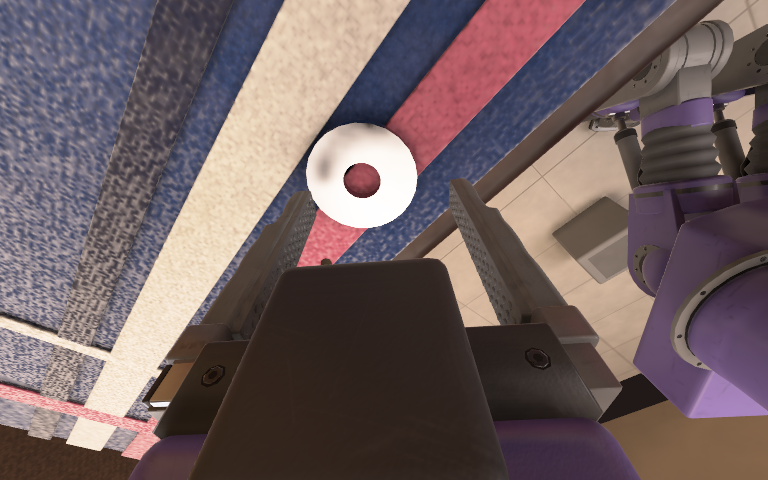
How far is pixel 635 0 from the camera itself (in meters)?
0.15

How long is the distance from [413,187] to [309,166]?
0.07m

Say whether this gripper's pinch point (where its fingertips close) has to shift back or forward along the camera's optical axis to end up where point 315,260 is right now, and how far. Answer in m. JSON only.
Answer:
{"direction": "forward", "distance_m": 0.073}

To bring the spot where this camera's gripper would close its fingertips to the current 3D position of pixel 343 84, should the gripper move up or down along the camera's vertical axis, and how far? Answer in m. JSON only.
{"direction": "up", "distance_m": 0.067}

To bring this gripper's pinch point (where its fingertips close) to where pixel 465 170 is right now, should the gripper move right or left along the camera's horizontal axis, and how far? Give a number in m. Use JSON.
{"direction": "right", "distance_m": 0.061}

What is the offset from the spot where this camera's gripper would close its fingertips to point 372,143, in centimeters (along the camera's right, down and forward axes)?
(-0.5, -3.6, 1.0)

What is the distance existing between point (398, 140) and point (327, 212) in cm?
7.2

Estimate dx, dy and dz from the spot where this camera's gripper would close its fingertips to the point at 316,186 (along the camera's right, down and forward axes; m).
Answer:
(-0.045, -0.012, 0.026)

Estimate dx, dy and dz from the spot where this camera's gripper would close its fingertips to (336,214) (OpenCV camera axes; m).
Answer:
(-0.033, 0.006, 0.039)

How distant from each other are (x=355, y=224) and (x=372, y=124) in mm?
73

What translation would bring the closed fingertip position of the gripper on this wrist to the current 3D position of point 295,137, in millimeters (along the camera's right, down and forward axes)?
(-56, -42, 15)

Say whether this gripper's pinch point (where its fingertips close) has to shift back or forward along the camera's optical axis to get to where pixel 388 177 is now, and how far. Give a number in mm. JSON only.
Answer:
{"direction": "forward", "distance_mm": 23}

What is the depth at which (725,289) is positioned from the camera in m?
0.29

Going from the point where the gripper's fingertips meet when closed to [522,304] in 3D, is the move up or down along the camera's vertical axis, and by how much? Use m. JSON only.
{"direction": "down", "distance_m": 0.044}

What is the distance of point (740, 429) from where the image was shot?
1593mm

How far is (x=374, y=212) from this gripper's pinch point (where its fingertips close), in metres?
0.04

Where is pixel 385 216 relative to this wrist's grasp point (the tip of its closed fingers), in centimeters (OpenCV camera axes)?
(0.3, 0.8, 4.0)

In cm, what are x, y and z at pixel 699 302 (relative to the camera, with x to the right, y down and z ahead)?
(35.6, 7.0, 31.3)

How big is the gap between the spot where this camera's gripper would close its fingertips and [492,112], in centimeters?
9.2

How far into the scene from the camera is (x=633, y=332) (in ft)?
4.79
